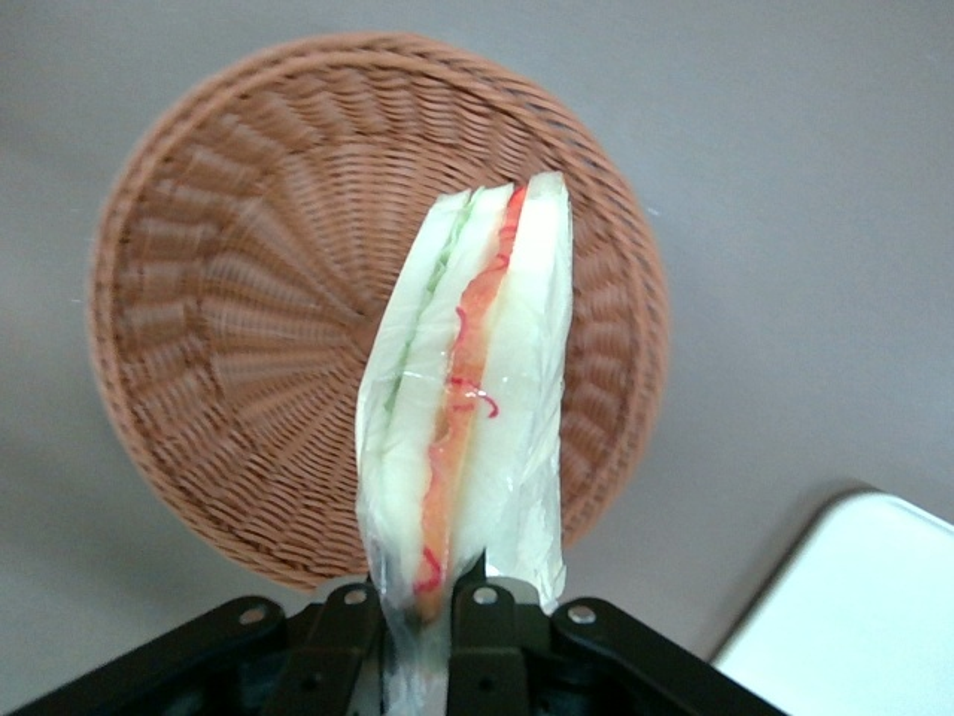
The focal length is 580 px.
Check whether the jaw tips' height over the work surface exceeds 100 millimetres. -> yep
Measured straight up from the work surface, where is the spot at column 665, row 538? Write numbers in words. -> zero millimetres
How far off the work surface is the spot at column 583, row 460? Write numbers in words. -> forty-two millimetres
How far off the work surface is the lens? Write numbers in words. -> three hundred thirty-eight millimetres
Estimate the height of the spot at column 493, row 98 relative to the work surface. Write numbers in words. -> fifty-eight millimetres
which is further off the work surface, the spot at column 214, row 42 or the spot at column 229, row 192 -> the spot at column 229, row 192
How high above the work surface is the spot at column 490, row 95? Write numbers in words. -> fifty-eight millimetres
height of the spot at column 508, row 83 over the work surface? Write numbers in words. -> fifty-six millimetres
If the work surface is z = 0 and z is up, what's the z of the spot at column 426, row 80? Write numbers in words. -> fifty-one millimetres
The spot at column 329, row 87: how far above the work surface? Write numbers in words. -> forty-three millimetres
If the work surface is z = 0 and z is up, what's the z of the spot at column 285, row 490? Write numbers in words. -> twenty-two millimetres
